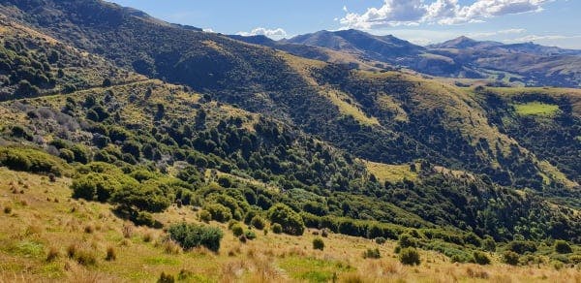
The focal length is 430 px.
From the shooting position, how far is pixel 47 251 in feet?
46.6

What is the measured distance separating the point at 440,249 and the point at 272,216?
2126cm

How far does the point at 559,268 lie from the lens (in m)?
27.2

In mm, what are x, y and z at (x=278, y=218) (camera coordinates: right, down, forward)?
(-1536, 9769, 54156)

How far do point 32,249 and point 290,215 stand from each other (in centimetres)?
4008

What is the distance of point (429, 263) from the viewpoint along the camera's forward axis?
89.9 ft

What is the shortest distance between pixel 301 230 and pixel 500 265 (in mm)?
25616

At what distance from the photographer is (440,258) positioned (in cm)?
3778

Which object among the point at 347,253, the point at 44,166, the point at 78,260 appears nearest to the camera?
the point at 78,260

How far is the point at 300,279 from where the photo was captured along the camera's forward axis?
1382cm

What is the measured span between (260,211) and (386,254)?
2889 centimetres

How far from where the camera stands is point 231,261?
55.6ft

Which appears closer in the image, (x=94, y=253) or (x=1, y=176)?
(x=94, y=253)

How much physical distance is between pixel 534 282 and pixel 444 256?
27926 millimetres

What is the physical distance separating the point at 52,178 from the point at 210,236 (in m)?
26.2

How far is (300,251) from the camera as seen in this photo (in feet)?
76.9

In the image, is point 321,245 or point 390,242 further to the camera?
point 390,242

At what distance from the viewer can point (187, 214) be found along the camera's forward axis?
45.0m

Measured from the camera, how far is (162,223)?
1321 inches

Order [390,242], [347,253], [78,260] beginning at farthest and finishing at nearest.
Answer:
[390,242], [347,253], [78,260]

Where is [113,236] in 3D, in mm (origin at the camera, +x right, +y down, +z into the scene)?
(-9136, 4931, 22062)

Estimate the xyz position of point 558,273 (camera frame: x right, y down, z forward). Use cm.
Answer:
(1206, 595, 1922)
